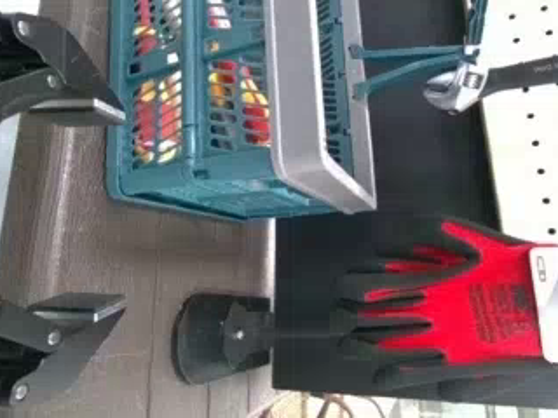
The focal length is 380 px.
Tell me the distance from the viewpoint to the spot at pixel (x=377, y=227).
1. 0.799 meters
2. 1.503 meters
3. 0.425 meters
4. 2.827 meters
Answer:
3.
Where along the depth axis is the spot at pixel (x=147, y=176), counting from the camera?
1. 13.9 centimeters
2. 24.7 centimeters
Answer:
2.
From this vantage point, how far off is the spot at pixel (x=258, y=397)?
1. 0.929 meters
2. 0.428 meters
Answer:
2.
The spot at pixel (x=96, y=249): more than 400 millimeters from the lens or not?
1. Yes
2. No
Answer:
2.
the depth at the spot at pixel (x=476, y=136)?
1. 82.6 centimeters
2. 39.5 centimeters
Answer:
2.
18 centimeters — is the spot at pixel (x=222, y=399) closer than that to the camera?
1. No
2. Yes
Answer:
1.
